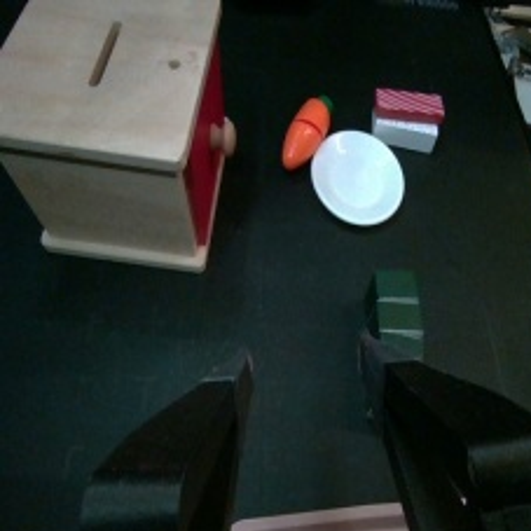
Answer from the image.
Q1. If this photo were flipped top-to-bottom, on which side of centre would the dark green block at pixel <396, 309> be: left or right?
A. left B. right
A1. B

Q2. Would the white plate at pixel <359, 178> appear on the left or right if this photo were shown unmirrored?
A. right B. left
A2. A

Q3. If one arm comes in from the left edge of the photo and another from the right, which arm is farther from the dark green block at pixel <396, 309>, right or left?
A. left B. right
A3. A

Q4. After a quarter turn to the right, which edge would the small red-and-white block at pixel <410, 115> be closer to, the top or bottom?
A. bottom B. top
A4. A

